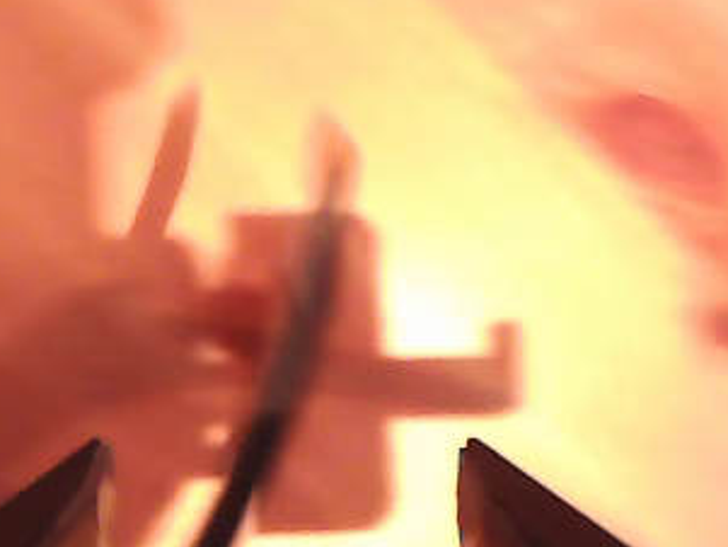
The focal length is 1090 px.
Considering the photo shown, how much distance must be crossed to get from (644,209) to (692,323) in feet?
0.09

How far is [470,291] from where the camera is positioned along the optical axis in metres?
0.23

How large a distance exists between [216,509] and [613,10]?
0.14 m

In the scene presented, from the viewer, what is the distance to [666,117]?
242 mm

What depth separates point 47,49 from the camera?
0.725 ft

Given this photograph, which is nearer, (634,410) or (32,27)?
(32,27)

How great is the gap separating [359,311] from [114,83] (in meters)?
0.07

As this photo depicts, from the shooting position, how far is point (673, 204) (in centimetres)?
24.2

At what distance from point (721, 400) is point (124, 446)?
0.419 feet

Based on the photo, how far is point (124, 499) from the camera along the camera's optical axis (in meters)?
0.22

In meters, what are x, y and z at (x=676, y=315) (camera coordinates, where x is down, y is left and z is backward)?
(0.009, -0.067, -0.242)

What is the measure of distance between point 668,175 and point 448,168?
48mm

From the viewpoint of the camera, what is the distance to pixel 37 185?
221 millimetres

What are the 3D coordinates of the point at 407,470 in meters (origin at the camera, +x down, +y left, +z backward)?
(0.041, -0.009, -0.233)

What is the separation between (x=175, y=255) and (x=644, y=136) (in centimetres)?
10.4

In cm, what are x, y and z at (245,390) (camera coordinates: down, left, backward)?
(2.5, 2.5, -22.7)

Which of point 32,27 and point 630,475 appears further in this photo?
point 630,475

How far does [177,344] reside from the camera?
0.23 metres

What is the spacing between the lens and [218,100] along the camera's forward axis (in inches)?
8.93

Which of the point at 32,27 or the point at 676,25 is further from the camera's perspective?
the point at 676,25

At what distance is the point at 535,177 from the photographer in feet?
0.78
